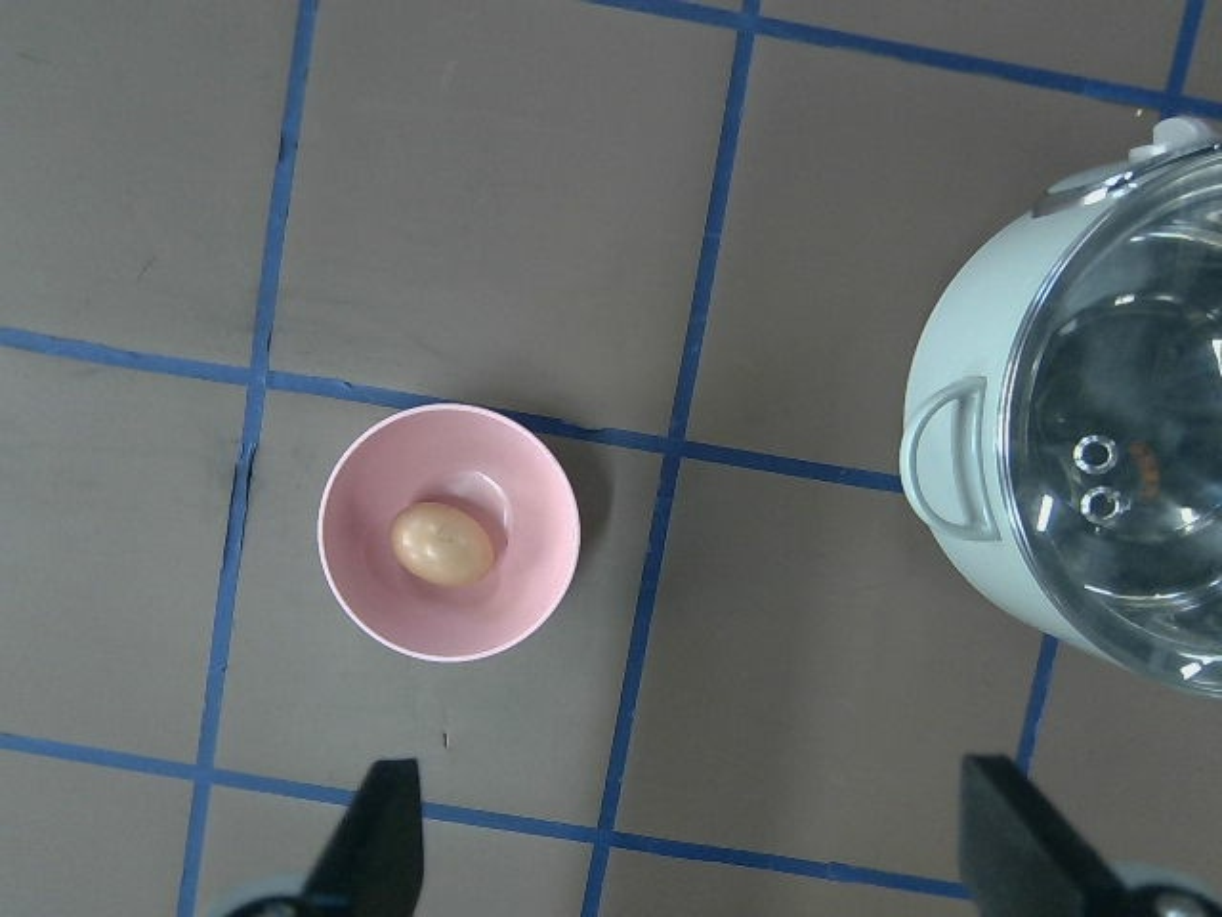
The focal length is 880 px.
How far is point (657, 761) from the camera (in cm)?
52.6
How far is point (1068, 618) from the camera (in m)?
0.388
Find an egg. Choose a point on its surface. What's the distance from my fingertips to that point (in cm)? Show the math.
Where the fingertips would meet: at (684, 778), depth ~ 16.0 cm
Egg: at (443, 543), depth ~ 47.7 cm
Ahead = object depth - fingertip depth = 47.7 - 16.0 = 31.7 cm
Right of the fingertips ~ -10.6 cm
Down from the fingertips ~ -1.2 cm
Total distance = sqrt(ahead**2 + right**2 + down**2) = sqrt(31.7**2 + (-10.6)**2 + (-1.2)**2) = 33.4 cm
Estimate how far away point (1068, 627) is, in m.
0.397
